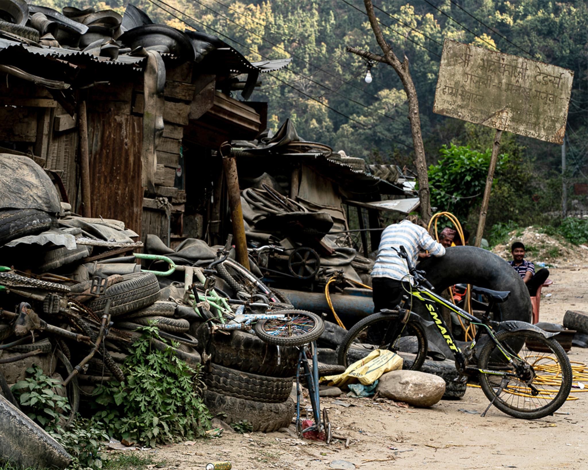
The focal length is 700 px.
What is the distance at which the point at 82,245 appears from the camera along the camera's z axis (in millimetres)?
5750

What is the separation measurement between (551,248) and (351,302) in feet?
67.4

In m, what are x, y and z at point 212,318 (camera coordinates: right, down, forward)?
(-0.69, 0.71, 5.90)

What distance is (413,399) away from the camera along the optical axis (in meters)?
7.05

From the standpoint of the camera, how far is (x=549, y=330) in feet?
35.4

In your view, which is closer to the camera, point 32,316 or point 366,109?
point 32,316

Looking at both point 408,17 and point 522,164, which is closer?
point 522,164

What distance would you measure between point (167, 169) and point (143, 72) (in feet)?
5.12

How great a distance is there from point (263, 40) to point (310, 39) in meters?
4.91

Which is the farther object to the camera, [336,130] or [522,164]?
[336,130]

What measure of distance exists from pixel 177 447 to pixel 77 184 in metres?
4.48

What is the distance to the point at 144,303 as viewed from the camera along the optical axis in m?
5.45

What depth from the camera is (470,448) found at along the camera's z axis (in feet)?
18.6

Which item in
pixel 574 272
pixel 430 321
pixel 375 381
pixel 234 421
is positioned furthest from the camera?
pixel 574 272

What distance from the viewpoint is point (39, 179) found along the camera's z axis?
222 inches

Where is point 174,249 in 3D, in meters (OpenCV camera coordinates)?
(-1.64, 0.21, 9.61)

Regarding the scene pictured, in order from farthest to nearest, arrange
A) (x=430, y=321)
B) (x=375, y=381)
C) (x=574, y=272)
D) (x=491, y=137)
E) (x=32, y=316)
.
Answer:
(x=491, y=137)
(x=574, y=272)
(x=430, y=321)
(x=375, y=381)
(x=32, y=316)

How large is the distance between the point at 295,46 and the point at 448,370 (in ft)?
201

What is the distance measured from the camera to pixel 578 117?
50406mm

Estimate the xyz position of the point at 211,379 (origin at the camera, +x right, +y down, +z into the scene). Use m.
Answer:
(-0.68, 1.19, 5.72)

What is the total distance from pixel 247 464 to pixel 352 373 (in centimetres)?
285

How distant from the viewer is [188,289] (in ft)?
20.8

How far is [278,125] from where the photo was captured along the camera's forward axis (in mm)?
60219
